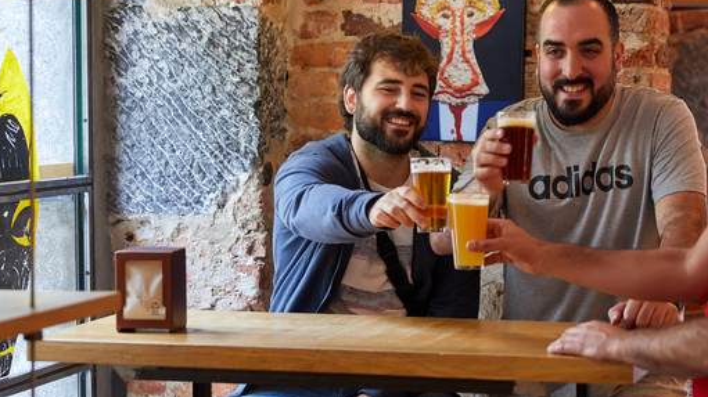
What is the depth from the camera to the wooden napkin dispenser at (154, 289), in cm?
182.6
